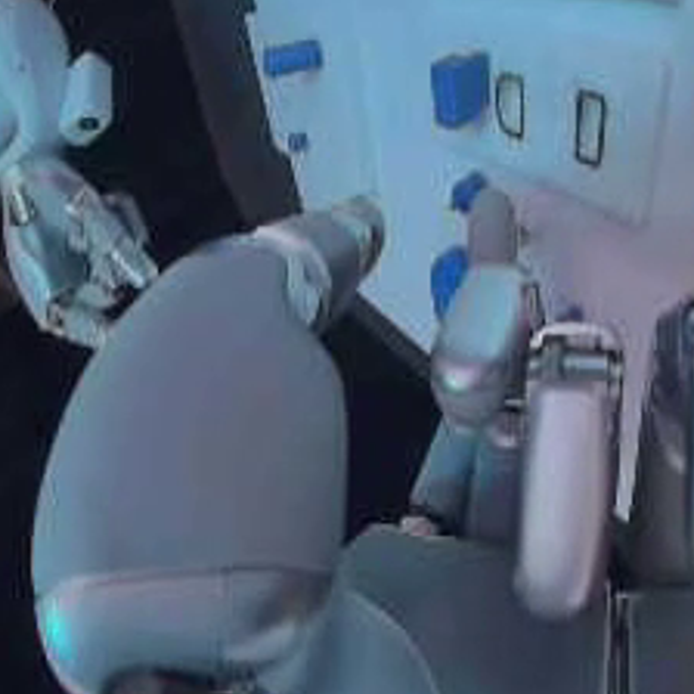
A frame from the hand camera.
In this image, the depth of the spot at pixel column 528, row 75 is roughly 142 mm.
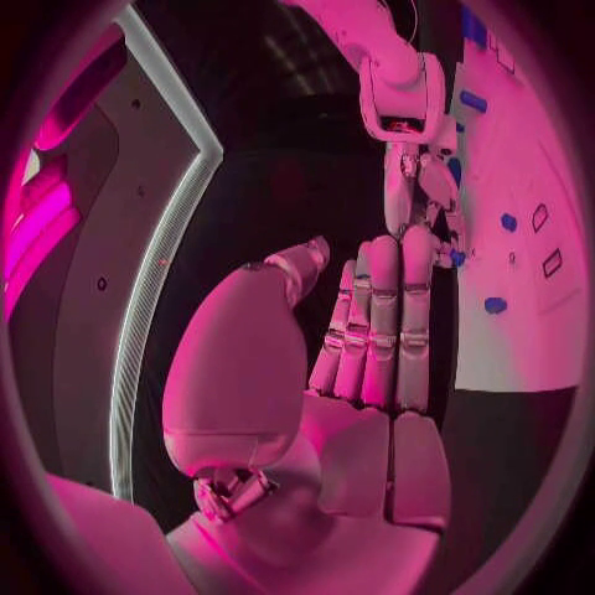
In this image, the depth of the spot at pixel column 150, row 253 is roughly 902 mm.
